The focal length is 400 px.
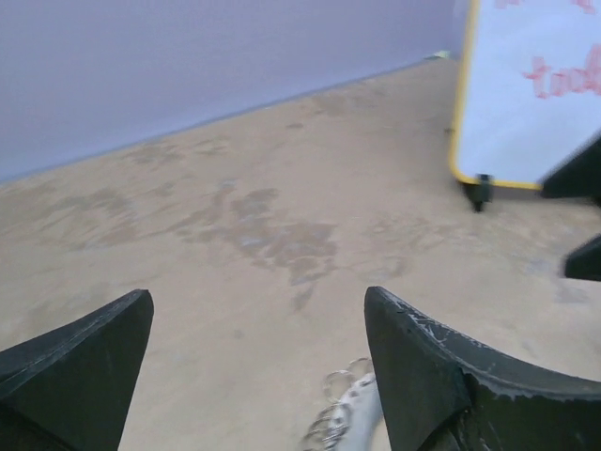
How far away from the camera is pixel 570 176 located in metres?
0.292

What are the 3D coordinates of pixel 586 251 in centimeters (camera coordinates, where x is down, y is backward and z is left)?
(1.3, -21.6, -14.8)

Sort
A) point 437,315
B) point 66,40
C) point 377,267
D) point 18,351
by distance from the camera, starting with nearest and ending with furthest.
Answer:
point 18,351 < point 437,315 < point 377,267 < point 66,40

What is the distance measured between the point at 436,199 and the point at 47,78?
1.578 feet

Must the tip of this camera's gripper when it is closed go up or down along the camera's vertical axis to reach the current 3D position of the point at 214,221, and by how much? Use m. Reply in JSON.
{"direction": "up", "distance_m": 0.031}

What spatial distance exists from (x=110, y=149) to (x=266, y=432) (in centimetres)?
44.5

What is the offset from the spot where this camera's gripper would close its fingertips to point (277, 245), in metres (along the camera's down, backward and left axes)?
(-0.006, -0.259, 0.008)

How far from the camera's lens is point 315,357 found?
31.8cm

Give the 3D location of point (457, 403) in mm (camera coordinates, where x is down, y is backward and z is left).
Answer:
(33, -76, -29)

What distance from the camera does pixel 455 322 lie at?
0.348m

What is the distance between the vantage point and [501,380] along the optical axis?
0.070 metres

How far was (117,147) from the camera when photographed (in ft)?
1.825

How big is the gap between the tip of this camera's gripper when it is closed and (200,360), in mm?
193

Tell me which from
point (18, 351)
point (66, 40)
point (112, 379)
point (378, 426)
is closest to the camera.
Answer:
point (18, 351)

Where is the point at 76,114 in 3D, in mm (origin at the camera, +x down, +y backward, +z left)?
(-145, -507, 292)

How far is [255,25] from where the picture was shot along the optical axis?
0.574 m

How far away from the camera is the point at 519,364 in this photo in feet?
0.273

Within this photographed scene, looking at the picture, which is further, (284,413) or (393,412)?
(284,413)

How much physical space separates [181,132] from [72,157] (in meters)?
0.150

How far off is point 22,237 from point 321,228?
0.312m

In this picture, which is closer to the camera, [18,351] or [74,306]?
[18,351]

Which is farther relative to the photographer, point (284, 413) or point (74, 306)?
point (74, 306)

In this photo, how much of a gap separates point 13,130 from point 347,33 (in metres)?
0.514

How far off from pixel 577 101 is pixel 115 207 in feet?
1.674

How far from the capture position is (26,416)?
7.0 centimetres

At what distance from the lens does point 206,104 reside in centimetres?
60.2

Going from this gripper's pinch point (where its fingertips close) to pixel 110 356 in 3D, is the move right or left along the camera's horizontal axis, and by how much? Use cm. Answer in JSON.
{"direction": "left", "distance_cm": 3.6}
